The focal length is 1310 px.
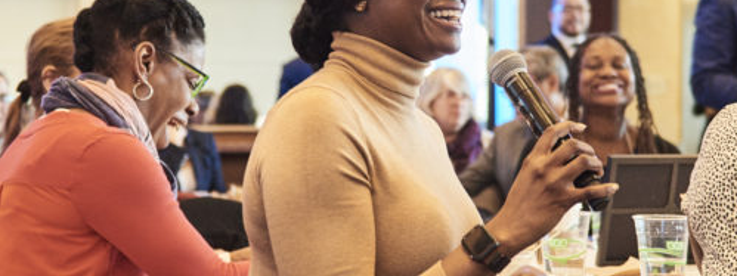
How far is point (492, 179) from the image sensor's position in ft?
15.1

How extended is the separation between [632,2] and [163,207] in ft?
27.5

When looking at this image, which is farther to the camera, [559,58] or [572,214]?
[559,58]

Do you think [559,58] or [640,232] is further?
[559,58]

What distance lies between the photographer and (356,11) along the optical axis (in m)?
1.68

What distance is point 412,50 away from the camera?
1674mm

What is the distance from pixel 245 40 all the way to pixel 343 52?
9.66 metres

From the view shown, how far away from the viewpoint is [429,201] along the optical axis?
1.60 m

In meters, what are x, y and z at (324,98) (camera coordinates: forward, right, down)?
(1.55, -0.05, -0.05)

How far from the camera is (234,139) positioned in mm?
7326

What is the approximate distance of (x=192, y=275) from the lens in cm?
223

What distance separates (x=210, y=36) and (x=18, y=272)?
8948 millimetres

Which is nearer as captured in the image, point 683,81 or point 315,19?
point 315,19

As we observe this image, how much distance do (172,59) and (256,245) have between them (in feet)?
3.39

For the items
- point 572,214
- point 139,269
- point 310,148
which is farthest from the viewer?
point 572,214

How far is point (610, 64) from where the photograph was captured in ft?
14.0

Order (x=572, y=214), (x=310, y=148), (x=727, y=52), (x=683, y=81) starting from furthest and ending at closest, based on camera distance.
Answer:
(x=683, y=81) > (x=727, y=52) > (x=572, y=214) > (x=310, y=148)

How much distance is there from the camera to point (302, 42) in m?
1.77

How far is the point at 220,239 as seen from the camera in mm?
3130

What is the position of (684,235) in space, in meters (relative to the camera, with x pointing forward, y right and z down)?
(2.53, 0.61, 0.19)

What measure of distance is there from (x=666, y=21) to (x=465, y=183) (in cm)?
616

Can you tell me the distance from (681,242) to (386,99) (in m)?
1.07

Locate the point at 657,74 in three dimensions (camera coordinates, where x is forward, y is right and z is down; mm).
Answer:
(10253, 2280, -500)
